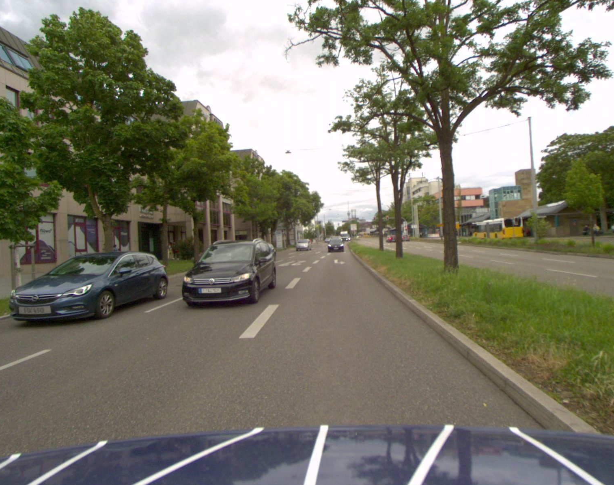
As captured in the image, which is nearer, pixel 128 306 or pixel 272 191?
pixel 128 306

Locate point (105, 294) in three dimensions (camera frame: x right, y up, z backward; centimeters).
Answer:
(-434, -112, -827)

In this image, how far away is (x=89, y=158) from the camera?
1505cm

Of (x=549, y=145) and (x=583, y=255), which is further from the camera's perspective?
(x=549, y=145)

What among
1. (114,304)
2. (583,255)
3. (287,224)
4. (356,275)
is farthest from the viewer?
(287,224)

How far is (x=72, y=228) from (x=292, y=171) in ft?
165

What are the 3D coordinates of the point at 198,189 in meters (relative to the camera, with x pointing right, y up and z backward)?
(-7.75, 3.86, -27.23)

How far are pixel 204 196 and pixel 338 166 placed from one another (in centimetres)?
1130

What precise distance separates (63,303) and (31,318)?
620 mm

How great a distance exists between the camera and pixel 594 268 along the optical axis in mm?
14968

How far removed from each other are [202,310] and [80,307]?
2653 millimetres

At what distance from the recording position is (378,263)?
1837cm

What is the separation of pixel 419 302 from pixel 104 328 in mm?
6758

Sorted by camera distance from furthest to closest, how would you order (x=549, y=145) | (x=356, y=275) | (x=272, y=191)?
(x=549, y=145) → (x=272, y=191) → (x=356, y=275)

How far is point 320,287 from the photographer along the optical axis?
12783 mm

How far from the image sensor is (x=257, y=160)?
4954 cm

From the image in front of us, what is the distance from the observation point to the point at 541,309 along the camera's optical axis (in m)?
5.87

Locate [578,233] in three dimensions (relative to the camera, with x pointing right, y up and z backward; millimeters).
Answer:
(35683, 1155, -46527)

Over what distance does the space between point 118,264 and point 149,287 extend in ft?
4.15

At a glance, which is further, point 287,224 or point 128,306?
point 287,224

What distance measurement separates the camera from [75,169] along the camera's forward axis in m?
16.5

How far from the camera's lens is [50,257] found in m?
23.0

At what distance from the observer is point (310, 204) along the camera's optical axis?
6985 centimetres
